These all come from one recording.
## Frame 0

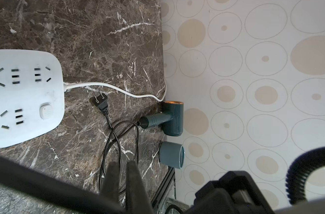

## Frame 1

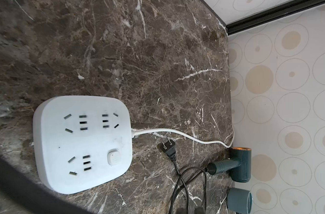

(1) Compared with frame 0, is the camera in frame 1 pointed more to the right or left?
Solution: Left
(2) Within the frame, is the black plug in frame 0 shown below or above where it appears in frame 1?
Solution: Above
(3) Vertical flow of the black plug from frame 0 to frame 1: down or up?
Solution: Down
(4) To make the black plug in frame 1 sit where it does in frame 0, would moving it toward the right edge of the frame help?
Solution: No
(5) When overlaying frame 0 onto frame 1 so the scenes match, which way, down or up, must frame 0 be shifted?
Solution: Down
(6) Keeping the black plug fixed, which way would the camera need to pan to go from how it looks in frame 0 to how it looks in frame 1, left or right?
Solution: Left
